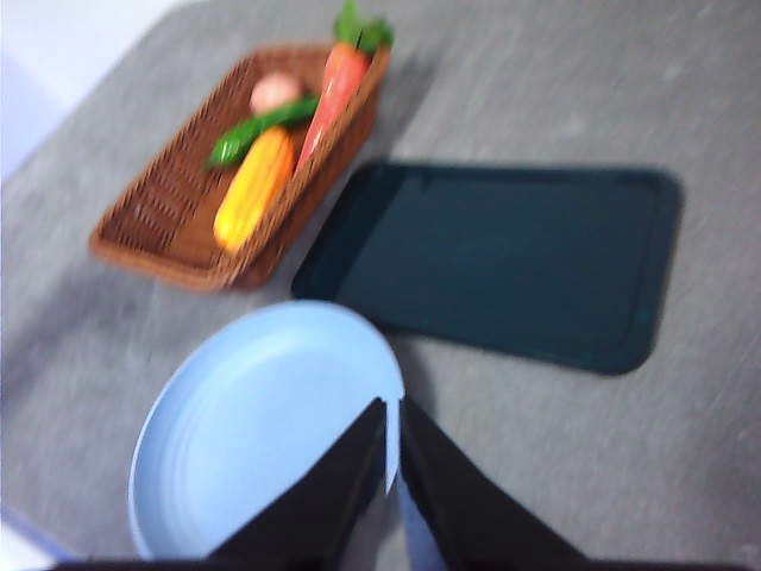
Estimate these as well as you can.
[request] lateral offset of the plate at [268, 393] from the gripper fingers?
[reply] Left by 0.090 m
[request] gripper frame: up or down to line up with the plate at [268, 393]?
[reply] Down
